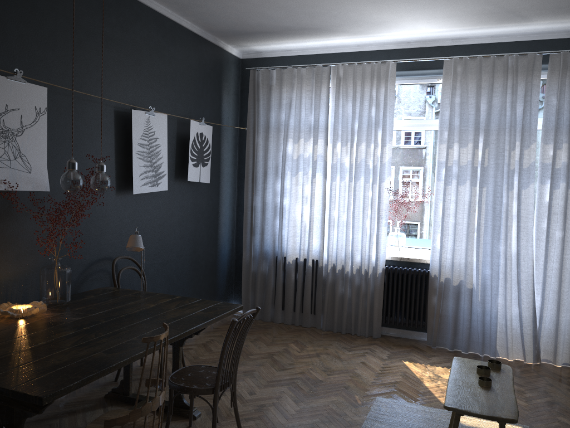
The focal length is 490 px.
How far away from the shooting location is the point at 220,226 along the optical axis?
5.47 m

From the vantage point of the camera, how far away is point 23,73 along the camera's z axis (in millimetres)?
3026

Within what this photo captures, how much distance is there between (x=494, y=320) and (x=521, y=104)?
1.99 m

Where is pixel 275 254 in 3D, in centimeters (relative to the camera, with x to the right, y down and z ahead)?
(-11, 36, 546)

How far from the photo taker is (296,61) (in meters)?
5.41

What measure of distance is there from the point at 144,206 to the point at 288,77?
7.04ft

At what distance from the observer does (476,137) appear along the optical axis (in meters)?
4.57

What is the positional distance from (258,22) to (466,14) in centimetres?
182

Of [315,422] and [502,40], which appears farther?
[502,40]

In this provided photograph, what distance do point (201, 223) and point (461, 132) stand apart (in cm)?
269

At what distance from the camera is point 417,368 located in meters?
4.23

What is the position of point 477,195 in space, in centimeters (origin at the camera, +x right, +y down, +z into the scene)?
(181, -25, 464)

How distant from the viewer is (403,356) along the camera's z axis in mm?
4512

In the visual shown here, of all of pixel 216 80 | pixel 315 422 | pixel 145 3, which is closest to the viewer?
pixel 315 422

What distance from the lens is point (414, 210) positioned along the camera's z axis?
523cm

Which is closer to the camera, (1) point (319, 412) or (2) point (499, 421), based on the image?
(2) point (499, 421)

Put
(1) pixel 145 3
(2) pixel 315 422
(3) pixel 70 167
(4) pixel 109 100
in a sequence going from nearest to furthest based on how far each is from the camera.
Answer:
(3) pixel 70 167 < (2) pixel 315 422 < (4) pixel 109 100 < (1) pixel 145 3

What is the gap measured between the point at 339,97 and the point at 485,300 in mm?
2442

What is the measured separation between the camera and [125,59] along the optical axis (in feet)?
12.7

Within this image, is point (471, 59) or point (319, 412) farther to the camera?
point (471, 59)

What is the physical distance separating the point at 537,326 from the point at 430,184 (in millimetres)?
1697

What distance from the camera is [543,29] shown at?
4.42 meters

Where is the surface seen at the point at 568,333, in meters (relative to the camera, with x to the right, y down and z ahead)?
(2.54, 1.00, 4.42)
